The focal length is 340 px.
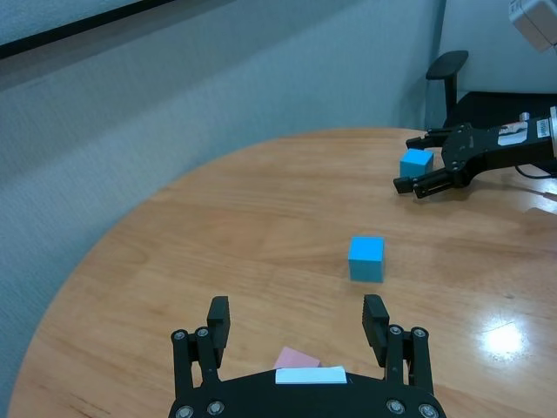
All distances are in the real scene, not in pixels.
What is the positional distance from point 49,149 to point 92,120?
65 mm

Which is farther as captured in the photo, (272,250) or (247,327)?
(272,250)

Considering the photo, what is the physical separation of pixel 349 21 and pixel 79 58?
64.6 centimetres

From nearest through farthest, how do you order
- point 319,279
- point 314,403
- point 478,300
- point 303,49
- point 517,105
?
1. point 314,403
2. point 478,300
3. point 319,279
4. point 303,49
5. point 517,105

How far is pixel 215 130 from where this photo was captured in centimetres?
61.1

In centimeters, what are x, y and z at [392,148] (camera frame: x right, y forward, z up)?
(16.9, 49.1, 9.2)

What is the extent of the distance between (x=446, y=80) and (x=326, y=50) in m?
0.598

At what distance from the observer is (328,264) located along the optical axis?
351 millimetres

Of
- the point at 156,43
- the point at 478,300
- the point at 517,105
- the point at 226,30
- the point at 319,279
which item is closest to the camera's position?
the point at 478,300

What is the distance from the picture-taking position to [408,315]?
286 millimetres

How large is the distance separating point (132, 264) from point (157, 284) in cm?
6.0

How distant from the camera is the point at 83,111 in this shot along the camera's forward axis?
0.442 meters

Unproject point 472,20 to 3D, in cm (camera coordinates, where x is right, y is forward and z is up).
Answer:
(65.6, 112.1, 63.7)

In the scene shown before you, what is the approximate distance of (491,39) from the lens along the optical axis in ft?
3.688

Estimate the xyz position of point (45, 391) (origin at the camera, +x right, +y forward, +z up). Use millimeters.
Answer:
(-209, 309, -163)

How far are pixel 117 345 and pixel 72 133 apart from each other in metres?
0.277

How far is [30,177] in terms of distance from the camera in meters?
0.416

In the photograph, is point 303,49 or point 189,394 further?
point 303,49

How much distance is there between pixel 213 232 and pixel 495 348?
314mm

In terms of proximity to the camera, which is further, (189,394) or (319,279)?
(319,279)

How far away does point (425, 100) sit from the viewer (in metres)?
1.345

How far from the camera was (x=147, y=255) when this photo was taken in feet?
1.412

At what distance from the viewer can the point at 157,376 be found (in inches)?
11.62
